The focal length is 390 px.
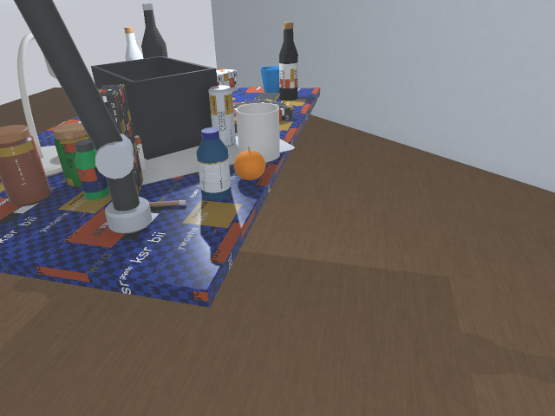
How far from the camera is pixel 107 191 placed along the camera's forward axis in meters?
0.722

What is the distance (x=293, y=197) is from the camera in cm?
273.1

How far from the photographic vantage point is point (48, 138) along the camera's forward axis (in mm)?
1029

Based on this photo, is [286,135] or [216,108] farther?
[286,135]

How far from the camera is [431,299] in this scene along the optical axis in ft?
6.034

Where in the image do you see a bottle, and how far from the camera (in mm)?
[213,165], 668 mm

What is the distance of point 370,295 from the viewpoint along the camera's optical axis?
1.861 m

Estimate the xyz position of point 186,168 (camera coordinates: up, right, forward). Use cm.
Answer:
(8.4, -19.4, 82.5)

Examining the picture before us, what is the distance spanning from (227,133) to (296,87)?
465mm

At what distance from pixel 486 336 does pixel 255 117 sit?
1.417 metres

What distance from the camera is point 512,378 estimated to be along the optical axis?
1.480 metres

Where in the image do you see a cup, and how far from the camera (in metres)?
(270,79), 1.366 metres

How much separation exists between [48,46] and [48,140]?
2.063 feet

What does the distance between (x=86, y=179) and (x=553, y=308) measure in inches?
76.75

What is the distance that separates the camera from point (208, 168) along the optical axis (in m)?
0.671

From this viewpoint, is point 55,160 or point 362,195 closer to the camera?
point 55,160

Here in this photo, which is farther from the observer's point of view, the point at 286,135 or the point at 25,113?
the point at 286,135

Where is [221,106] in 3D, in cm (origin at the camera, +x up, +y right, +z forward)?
(22.9, -12.6, 88.0)

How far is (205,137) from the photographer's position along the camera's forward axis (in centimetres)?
65.8

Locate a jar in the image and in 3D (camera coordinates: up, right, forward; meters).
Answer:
(18, 165), at (0.074, -0.446, 0.654)
